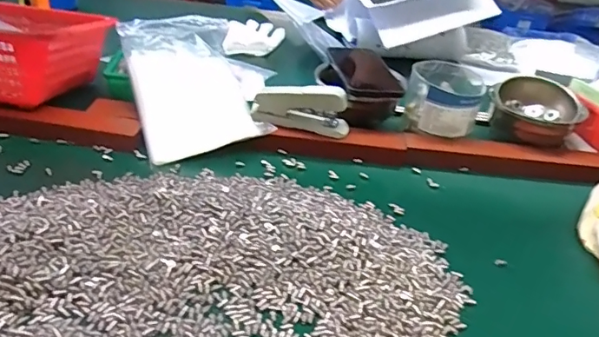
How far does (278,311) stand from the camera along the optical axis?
0.415 meters

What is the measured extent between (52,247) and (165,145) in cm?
19.5

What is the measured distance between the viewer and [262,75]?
82.3 cm

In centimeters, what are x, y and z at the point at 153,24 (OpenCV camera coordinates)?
(-20.5, -20.2, 70.0)

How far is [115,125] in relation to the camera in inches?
25.59

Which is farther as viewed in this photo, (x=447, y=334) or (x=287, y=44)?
(x=287, y=44)

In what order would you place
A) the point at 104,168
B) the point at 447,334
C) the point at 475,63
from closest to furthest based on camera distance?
1. the point at 447,334
2. the point at 104,168
3. the point at 475,63

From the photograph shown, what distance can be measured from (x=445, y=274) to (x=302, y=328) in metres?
0.153

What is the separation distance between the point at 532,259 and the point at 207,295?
1.063ft

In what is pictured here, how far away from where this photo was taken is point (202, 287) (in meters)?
0.430

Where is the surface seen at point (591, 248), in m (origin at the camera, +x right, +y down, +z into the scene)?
(0.300, 0.083, 0.513)

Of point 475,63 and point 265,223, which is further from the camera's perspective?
point 475,63

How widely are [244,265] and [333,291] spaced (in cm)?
8.3

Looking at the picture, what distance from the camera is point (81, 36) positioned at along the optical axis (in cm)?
64.7

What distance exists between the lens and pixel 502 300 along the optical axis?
489 millimetres

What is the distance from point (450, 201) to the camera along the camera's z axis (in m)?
0.580

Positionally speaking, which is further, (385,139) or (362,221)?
(385,139)

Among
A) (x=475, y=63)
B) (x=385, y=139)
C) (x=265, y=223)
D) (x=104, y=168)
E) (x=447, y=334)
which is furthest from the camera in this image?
(x=475, y=63)

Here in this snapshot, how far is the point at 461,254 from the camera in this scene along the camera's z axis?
50.3 cm

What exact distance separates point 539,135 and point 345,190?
293 mm

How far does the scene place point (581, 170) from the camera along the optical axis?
677 mm

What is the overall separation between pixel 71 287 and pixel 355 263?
24.0 cm

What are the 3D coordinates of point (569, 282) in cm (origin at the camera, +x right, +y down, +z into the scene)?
(26.2, 11.1, 48.5)
